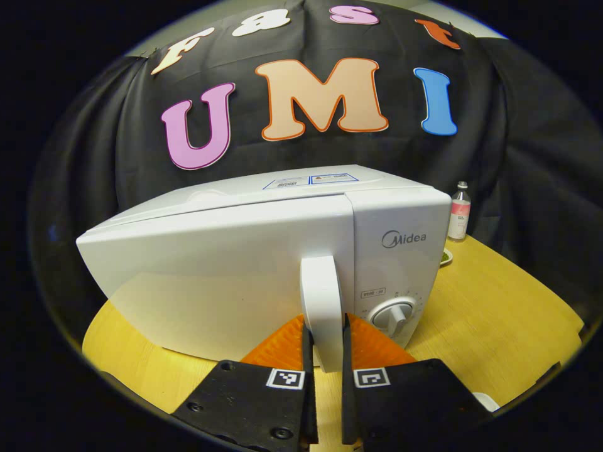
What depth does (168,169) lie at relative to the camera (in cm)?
52.8

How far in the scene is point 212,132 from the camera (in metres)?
0.48

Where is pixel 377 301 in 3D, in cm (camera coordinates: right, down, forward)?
(5.7, 6.7, 13.6)

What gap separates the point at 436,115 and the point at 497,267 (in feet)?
1.68

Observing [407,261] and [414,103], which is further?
[414,103]

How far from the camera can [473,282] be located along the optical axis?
0.892 ft

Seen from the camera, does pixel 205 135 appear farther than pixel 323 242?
Yes

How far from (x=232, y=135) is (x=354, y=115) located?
336mm

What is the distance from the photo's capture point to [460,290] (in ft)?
0.88

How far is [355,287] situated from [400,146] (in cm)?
51.1

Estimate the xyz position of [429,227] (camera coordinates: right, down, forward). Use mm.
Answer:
(84, 1, 113)

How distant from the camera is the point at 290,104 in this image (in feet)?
1.44

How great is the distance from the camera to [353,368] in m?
0.07

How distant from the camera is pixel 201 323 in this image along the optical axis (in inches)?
6.16

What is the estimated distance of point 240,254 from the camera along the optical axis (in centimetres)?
12.2

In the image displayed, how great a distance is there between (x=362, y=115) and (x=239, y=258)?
1.694ft
